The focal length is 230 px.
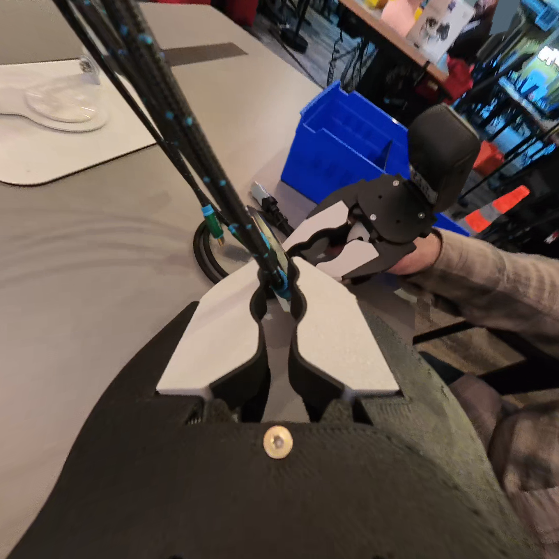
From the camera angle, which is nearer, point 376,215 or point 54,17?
point 376,215

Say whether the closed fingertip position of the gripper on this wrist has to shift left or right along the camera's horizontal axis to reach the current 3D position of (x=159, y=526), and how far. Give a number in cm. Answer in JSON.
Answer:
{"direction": "left", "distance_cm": 2.0}

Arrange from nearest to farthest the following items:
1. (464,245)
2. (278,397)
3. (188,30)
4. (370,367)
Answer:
(370,367) → (278,397) → (464,245) → (188,30)

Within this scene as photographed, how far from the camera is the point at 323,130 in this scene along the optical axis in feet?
0.97

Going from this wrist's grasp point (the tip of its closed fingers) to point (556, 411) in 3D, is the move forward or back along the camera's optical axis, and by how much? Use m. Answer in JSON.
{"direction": "forward", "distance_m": 0.128}

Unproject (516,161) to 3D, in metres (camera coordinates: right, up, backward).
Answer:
(4.191, 2.092, -4.145)

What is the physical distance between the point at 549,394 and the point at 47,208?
1792mm

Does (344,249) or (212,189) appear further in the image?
(344,249)

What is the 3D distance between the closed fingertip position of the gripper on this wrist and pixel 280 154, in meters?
0.35

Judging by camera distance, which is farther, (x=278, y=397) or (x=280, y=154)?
(x=280, y=154)

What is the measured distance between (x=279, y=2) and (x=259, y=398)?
498.2 cm

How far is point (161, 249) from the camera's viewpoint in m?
0.25

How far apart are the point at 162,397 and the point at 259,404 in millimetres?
173

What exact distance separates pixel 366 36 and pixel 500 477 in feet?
6.32

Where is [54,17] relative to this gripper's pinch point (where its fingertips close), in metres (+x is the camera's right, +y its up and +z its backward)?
(-0.344, 0.391, -0.216)

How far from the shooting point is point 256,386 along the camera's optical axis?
0.08 m

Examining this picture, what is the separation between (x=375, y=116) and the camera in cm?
43.1

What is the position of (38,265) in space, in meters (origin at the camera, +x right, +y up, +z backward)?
(-0.203, 0.012, -0.198)

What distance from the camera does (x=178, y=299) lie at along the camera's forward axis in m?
0.23

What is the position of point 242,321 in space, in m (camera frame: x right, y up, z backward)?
(-0.013, -0.015, -0.084)

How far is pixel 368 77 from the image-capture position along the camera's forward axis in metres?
1.45

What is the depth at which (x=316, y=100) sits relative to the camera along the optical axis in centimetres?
33.4

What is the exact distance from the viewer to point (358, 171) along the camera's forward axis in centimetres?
31.9

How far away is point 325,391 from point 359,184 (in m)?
0.23

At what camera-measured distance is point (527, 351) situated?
321 mm

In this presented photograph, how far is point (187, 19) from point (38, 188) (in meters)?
0.59

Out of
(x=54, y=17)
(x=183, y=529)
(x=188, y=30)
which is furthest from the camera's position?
(x=188, y=30)
